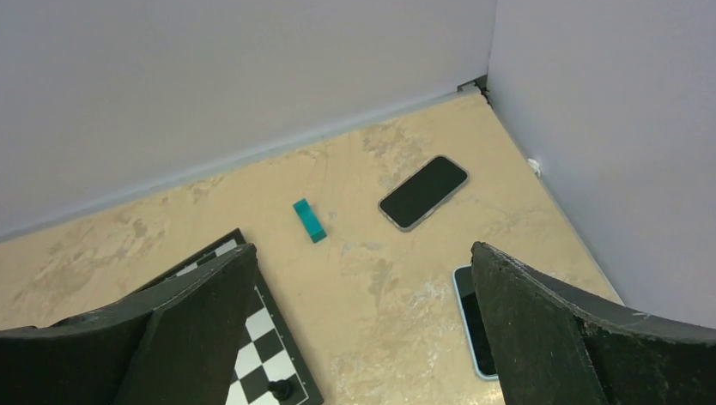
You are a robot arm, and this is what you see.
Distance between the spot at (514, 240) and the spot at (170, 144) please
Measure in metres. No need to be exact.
0.63 metres
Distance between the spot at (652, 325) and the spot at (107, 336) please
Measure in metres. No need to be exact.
0.10 metres
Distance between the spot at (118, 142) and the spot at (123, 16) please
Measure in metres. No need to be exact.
0.24 metres
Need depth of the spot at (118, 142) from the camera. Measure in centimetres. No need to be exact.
68 centimetres
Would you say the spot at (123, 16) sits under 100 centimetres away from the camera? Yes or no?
yes
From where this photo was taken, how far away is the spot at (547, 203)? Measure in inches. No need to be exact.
22 inches
